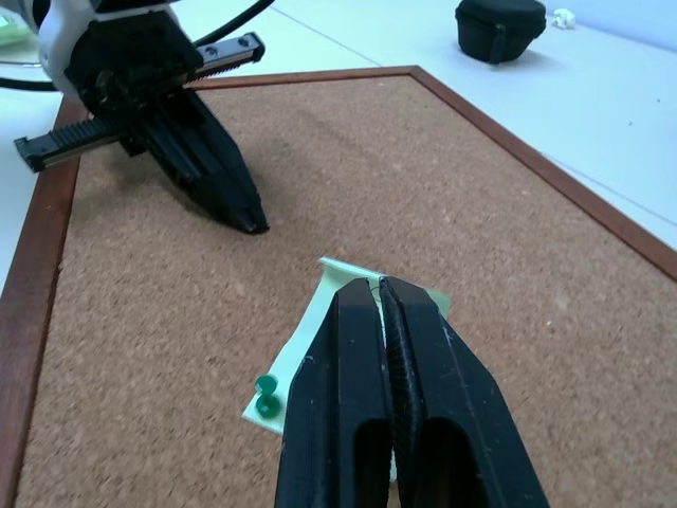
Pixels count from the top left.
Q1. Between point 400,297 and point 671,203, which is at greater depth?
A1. point 671,203

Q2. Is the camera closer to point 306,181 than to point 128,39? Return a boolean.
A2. False

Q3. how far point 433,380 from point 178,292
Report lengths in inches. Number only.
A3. 5.1

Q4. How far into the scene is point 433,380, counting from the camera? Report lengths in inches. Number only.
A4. 2.5

